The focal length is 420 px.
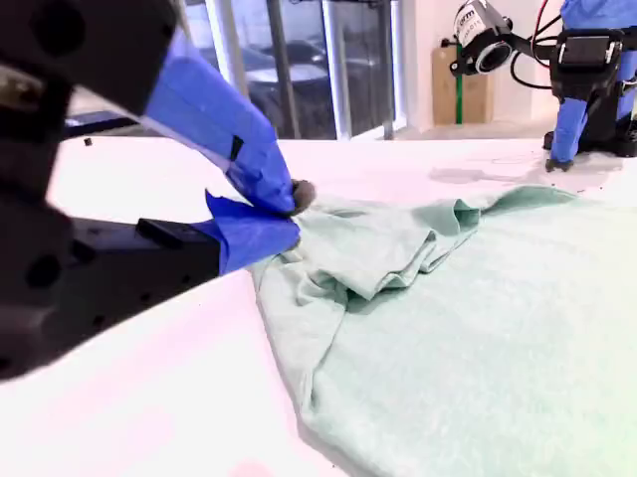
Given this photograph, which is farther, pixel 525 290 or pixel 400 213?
pixel 400 213

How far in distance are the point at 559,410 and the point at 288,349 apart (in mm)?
94

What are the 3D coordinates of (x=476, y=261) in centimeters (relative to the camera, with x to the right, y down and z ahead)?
(6.9, 1.8, 21.8)

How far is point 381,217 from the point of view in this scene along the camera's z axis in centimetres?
27.1

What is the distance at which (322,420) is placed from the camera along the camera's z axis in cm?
13.6

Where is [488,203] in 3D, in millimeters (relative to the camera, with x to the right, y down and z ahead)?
(95, -19, 277)

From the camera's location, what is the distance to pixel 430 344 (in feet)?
0.534

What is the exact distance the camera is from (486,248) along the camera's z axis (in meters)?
0.230

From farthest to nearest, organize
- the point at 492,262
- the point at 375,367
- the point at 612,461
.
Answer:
1. the point at 492,262
2. the point at 375,367
3. the point at 612,461

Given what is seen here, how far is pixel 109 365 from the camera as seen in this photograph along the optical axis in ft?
0.584

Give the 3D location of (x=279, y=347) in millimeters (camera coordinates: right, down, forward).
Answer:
(-24, 51, 170)

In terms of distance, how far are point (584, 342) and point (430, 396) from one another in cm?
6.3

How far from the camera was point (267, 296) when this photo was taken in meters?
0.197

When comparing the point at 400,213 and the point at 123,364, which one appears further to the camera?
the point at 400,213

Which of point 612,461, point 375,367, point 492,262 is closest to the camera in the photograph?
point 612,461

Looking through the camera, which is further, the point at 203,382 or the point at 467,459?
the point at 203,382

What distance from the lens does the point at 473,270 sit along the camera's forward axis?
0.689ft

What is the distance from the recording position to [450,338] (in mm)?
165

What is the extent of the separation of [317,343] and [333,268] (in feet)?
0.151

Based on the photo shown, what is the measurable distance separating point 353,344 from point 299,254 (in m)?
0.071

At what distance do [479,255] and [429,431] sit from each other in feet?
0.385

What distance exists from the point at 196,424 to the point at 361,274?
0.092 meters

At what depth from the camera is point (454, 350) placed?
15.9cm
